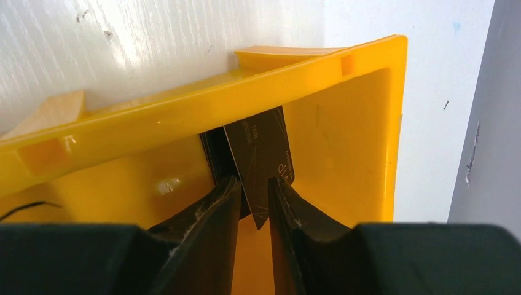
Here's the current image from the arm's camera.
Question: What left-right shift would put the TCP in line with the dark credit card at pixel column 255, row 134? (Unit: millimetres) A rough figure will do. Spell it out.
Answer: Right by one millimetre.

Question: Along the gripper's pointing direction, how far is the fingertip plane from the dark credit card at pixel column 255, row 134? (Unit: millimetres) A rough figure will do. Spell it out.
Answer: Twenty-four millimetres.

